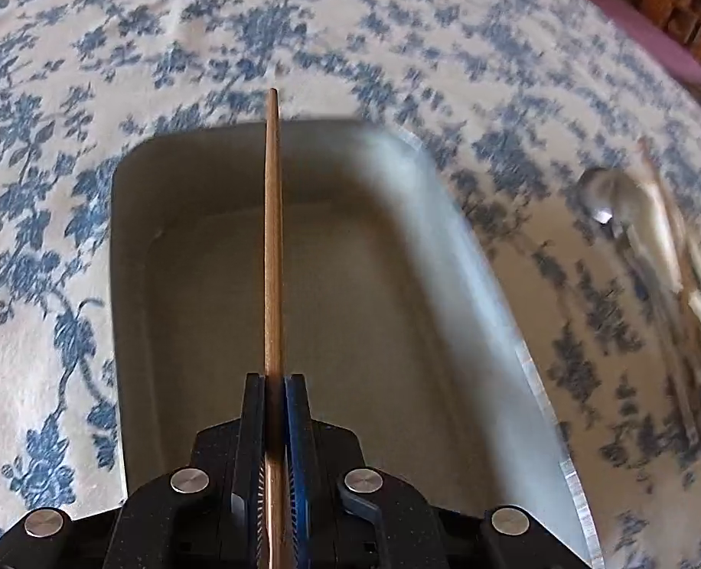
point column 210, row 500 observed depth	3 in
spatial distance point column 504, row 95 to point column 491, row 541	13 in
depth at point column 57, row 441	6 in
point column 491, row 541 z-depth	3 in
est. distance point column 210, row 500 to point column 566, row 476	4 in
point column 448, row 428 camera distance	7 in
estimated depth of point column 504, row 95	13 in
